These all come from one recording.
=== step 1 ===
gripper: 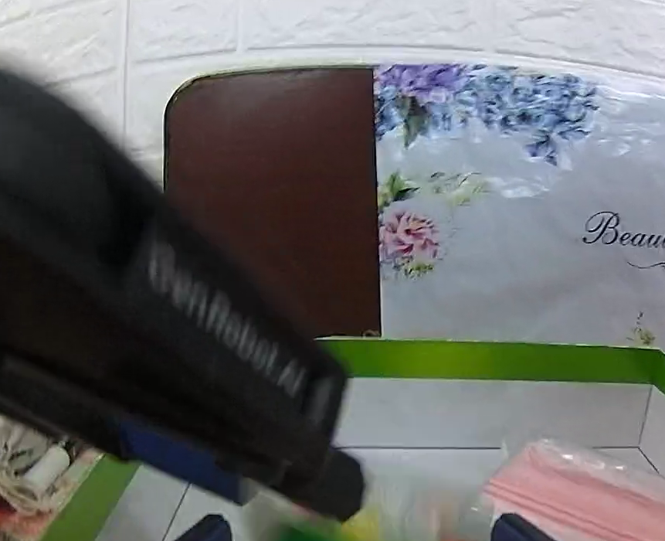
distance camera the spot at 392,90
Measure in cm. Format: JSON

{"answer_cm": 40.5}

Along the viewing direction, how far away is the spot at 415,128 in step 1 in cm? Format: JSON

{"answer_cm": 40.3}

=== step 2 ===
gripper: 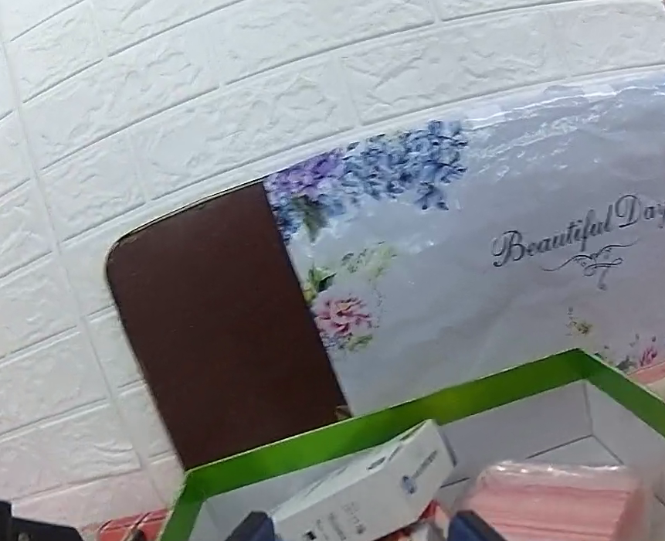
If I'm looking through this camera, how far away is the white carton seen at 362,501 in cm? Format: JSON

{"answer_cm": 25.3}

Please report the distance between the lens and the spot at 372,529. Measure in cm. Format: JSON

{"answer_cm": 25.1}

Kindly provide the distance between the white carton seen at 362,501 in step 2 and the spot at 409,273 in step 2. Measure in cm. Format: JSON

{"answer_cm": 23.5}

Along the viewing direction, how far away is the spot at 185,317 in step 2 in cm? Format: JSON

{"answer_cm": 48.1}

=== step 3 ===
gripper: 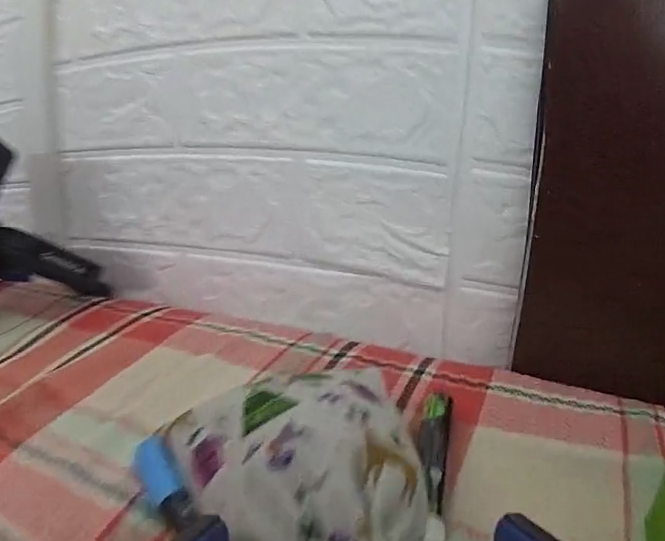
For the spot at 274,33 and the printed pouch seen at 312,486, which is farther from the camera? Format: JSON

{"answer": "spot at 274,33"}

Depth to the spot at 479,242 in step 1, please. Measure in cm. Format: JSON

{"answer_cm": 40.9}

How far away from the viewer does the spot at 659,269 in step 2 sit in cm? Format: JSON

{"answer_cm": 44.3}

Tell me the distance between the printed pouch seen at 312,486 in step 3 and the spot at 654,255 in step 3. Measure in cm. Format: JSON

{"answer_cm": 23.3}

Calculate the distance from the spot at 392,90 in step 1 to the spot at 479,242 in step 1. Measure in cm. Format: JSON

{"answer_cm": 12.7}

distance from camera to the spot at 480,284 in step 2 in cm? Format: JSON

{"answer_cm": 45.6}

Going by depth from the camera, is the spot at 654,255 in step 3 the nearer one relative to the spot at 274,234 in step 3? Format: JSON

{"answer": true}

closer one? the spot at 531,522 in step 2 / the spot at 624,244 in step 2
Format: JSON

{"answer": "spot at 531,522 in step 2"}

